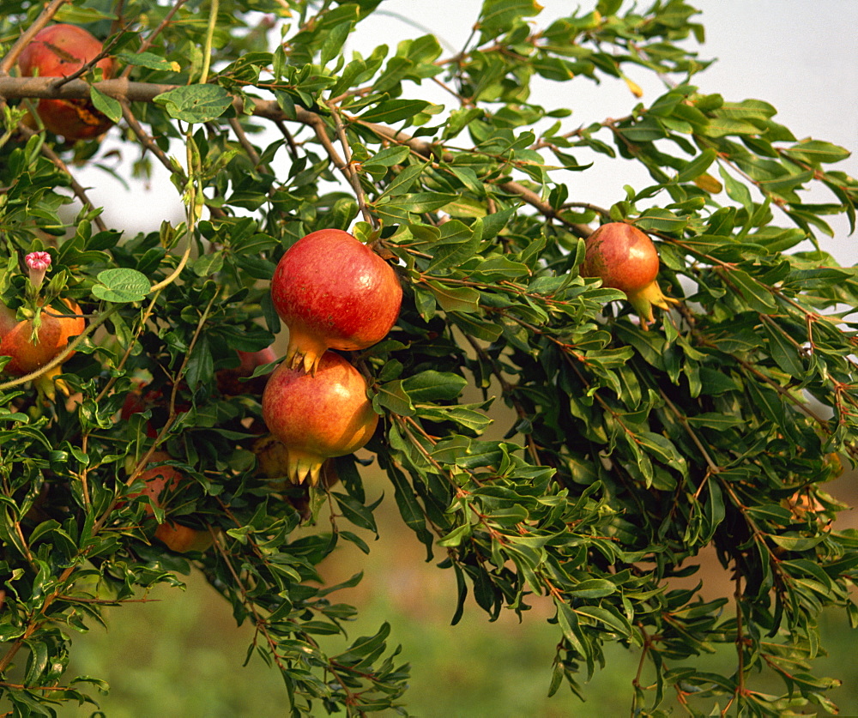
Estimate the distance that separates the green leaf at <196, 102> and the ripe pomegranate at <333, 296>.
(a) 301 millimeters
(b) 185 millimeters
(b) 185 millimeters

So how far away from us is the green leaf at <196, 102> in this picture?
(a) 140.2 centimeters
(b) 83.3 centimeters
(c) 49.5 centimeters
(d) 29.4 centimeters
(b) 83.3 centimeters

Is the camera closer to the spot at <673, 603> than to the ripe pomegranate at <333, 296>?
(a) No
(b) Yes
(a) No

